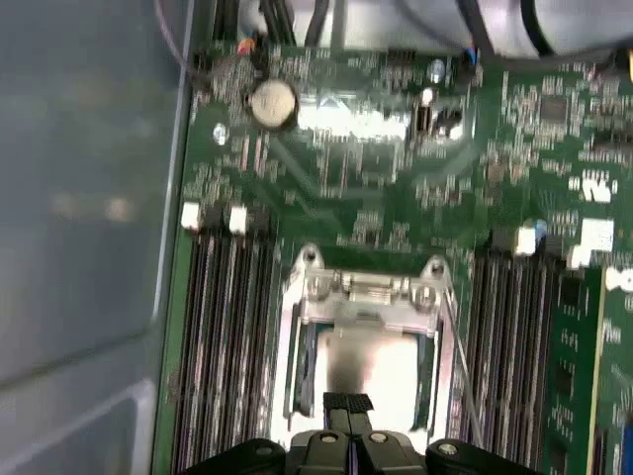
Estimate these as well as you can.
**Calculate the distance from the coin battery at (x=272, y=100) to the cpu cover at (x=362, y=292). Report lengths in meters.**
0.09 m.

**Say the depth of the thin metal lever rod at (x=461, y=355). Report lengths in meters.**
0.17 m.

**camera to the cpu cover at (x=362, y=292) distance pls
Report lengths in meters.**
0.17 m.

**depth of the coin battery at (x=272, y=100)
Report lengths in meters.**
0.17 m.

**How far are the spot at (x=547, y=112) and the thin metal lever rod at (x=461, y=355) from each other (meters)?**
0.11 m.

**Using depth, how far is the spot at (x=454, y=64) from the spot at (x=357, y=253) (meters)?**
0.09 m.

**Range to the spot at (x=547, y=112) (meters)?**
0.17 m.

